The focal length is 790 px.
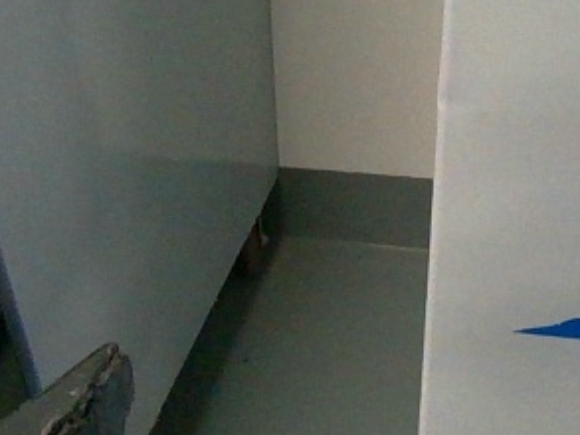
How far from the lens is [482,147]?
247mm

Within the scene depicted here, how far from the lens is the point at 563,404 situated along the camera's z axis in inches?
11.88

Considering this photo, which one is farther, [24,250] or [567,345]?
[24,250]

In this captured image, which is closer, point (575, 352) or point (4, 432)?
point (4, 432)

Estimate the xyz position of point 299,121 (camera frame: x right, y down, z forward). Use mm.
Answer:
(13, -112, 925)

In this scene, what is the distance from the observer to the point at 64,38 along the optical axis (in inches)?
18.47

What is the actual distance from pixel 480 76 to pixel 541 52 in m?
0.019

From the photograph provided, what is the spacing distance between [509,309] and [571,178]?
6.1cm

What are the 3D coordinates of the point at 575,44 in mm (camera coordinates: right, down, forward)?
(83, -50, 222)

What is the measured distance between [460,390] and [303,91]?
2.076ft

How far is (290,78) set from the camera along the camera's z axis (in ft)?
2.951

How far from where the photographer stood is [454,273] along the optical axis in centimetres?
28.0

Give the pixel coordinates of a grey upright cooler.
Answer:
(76, 62)

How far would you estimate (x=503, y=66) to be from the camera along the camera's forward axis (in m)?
0.230

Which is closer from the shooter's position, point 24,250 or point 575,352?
point 575,352

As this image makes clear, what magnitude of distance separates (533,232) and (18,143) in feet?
0.949

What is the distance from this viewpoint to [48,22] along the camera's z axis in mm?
452

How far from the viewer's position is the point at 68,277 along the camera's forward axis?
0.502 meters
